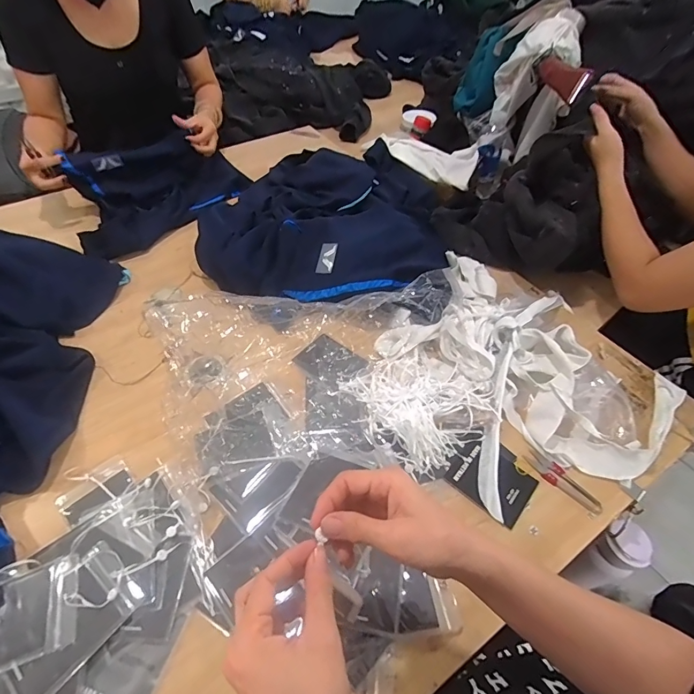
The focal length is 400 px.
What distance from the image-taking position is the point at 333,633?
0.26 m

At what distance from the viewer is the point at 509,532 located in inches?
19.39

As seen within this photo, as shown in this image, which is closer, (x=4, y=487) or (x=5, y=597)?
(x=5, y=597)

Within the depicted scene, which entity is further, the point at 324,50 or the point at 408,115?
the point at 324,50

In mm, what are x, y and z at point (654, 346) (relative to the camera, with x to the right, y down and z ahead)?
(567, 0, 746)

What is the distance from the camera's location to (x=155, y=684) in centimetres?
40.2

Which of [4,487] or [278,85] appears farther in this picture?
[278,85]

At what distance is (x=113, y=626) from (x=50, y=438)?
26.5 cm

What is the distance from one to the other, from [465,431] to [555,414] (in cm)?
12.0

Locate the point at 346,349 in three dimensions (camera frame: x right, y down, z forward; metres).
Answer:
(0.000, 0.005, 0.635)

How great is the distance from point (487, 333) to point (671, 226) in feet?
1.73

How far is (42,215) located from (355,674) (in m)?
1.05

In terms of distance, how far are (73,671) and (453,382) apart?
1.775 ft

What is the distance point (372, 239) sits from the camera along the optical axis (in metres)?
0.71

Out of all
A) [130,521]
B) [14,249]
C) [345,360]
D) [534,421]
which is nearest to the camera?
[130,521]

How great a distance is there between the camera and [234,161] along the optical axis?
1.02m

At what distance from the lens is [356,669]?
40.7 centimetres

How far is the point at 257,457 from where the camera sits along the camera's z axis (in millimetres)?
537

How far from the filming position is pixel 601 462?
0.53 m

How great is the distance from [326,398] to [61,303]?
1.601 feet

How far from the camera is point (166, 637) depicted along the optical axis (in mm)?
422

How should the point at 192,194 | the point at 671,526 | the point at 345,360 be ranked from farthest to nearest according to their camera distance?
1. the point at 671,526
2. the point at 192,194
3. the point at 345,360

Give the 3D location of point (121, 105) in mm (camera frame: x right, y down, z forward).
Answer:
(-556, -595, 996)
